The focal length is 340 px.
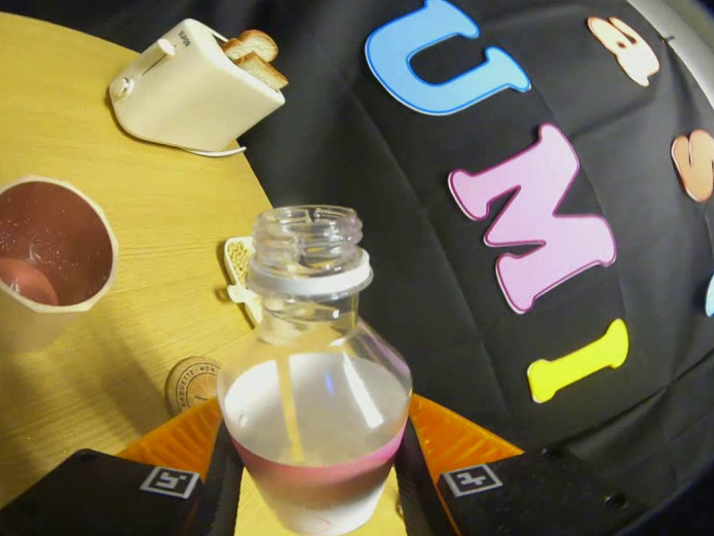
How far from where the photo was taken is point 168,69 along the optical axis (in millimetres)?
256

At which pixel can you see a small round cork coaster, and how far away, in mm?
[192, 381], 236 mm

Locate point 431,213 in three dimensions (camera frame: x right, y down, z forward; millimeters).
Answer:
(145, -117, 625)

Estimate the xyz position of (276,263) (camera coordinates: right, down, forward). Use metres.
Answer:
(-0.020, -0.001, 0.081)

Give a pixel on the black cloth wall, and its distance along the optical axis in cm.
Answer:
(562, 362), 66.1 cm

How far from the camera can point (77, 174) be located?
22.9 cm

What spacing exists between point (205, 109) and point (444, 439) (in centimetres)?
42.4

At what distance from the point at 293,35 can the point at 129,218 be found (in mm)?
612

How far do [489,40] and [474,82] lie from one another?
14.2cm

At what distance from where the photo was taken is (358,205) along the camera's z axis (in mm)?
641

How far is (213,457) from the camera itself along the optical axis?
3.18 inches

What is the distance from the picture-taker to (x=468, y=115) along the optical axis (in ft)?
1.868

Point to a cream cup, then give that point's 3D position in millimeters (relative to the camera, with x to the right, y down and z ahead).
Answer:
(42, 260), at (-194, -2, 141)

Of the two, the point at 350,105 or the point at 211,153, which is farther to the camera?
the point at 350,105

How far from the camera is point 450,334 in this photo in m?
0.677

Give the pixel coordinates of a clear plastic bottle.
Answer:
(314, 362)

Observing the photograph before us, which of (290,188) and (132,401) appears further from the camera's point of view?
(290,188)

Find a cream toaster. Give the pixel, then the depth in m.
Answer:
(192, 91), 0.287 m

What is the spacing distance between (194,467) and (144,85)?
0.401 metres

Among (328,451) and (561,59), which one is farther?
(561,59)

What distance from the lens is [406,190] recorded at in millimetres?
622

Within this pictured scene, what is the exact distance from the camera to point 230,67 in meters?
0.289
